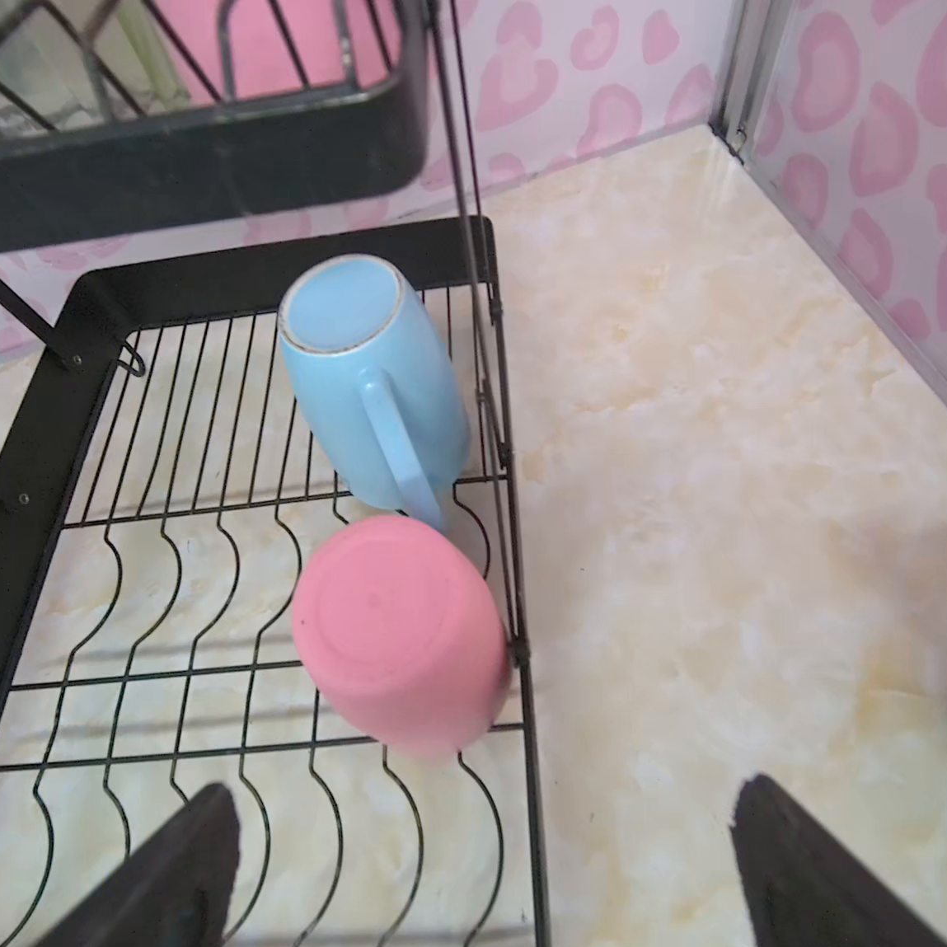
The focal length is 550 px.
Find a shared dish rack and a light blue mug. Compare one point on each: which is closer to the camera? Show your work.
Shared dish rack: at (108, 682), depth ~ 29.5 cm
Light blue mug: at (366, 362), depth ~ 23.0 cm
Compare the depths: 23.0 < 29.5
Closer: light blue mug
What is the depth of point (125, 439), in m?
0.368
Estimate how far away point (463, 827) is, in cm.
24.4
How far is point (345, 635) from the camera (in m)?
0.178
